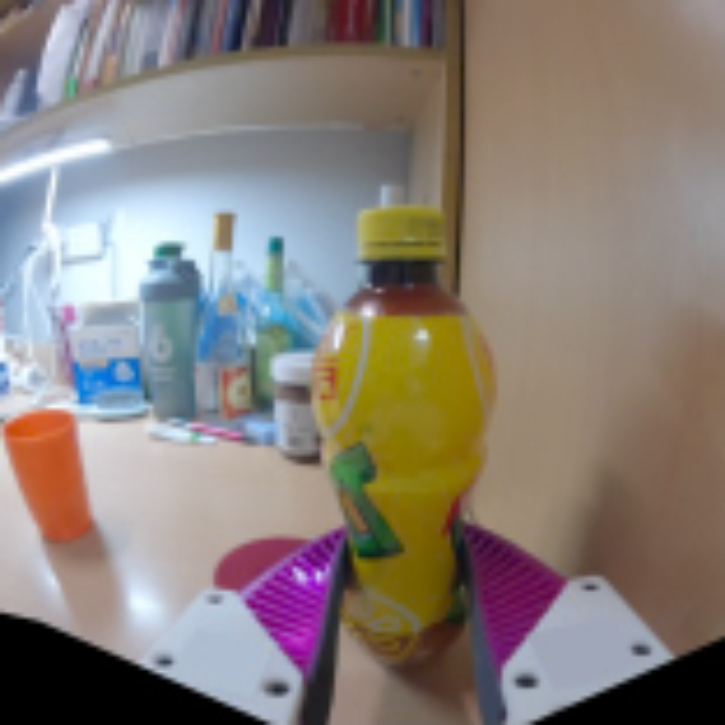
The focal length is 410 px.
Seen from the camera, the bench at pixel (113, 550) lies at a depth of 0.245 m.
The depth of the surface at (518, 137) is 0.241 m.
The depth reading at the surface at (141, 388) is 0.589 m.
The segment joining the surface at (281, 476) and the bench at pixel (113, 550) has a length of 0.192 m.
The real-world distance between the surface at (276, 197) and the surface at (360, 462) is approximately 0.741 m.
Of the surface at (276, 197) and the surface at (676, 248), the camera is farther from the surface at (276, 197).
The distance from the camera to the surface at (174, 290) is 0.492 m.
